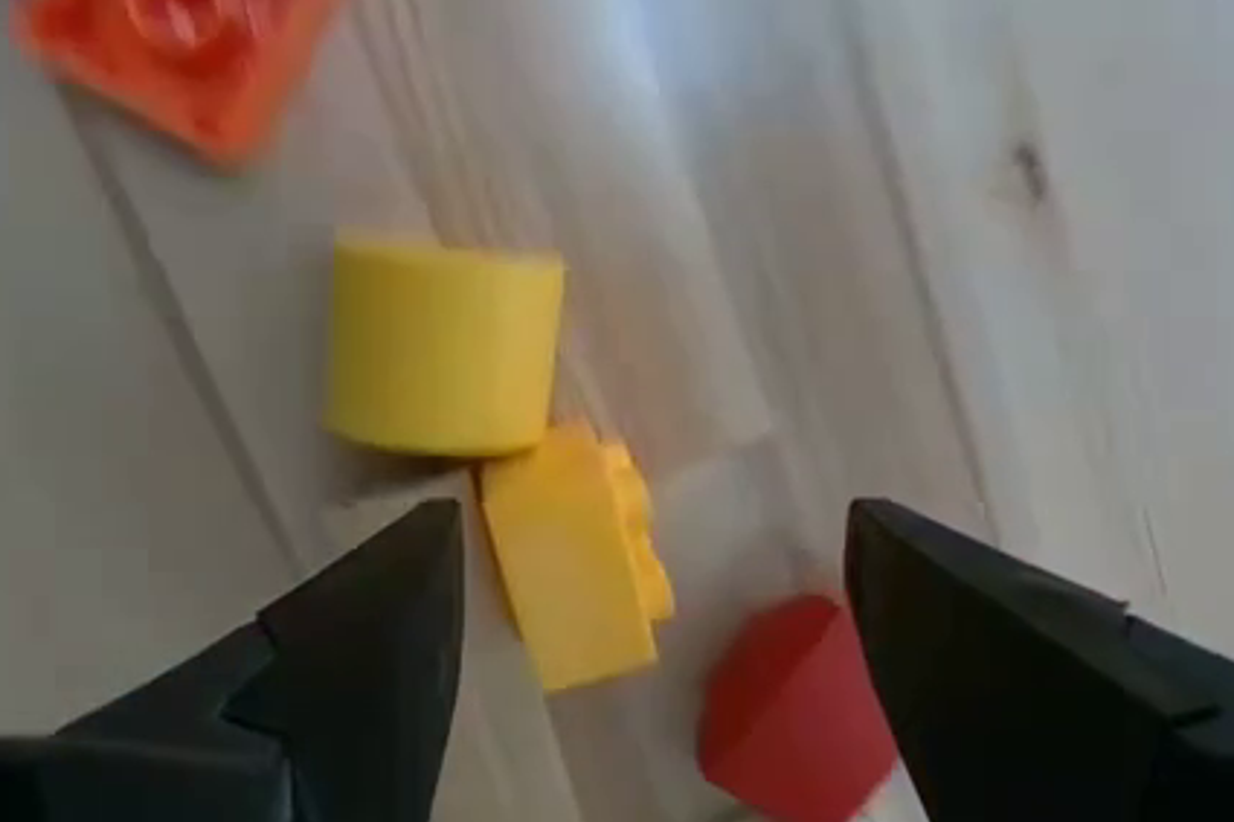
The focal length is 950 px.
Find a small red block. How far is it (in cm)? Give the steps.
Location: (794, 753)
Opposite edges: (723, 657), (888, 771)
Size in the image = sqrt((888 - 723)**2 + (771 - 657)**2) = 201 px
Physical size ~ 3.4 cm
Depth = focal length * physical size / size in the image = 950 * 3.4 / 201 = 16.1 cm
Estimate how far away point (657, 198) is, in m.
0.15
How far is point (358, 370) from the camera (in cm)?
13.5
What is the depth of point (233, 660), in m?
0.07
